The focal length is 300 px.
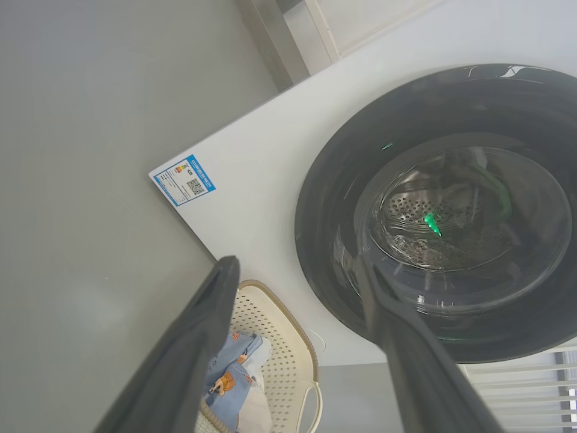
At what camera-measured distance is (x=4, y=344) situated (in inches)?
12.87

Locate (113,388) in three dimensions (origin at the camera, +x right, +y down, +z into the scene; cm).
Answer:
(-23.4, 23.1, 40.7)

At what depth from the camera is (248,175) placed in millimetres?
455

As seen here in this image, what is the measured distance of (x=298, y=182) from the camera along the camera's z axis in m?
0.437

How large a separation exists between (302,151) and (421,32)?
195 mm

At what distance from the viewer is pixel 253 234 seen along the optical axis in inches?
20.54

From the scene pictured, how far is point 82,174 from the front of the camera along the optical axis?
0.446 meters

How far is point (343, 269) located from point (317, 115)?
243mm

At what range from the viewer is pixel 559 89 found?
26.3 cm

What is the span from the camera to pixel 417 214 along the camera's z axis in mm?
475

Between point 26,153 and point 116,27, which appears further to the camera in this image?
point 116,27

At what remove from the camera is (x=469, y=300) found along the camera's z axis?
1.576 ft

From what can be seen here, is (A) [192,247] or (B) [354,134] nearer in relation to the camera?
(B) [354,134]

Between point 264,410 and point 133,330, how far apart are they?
257 mm

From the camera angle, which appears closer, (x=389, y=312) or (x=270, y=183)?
(x=389, y=312)

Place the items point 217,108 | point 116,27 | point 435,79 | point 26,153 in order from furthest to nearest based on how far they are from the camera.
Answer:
point 217,108 → point 116,27 → point 26,153 → point 435,79

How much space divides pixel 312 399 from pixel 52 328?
0.425 metres

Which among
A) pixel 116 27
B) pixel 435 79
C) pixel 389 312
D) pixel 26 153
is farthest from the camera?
pixel 116 27

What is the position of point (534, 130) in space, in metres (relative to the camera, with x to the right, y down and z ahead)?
(0.270, -0.094, 0.303)

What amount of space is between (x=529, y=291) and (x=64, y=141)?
0.723 meters

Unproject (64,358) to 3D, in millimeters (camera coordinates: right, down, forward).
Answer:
(-273, 173, 370)

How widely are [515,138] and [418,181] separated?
0.141 m

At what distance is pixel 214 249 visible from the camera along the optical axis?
22.72 inches
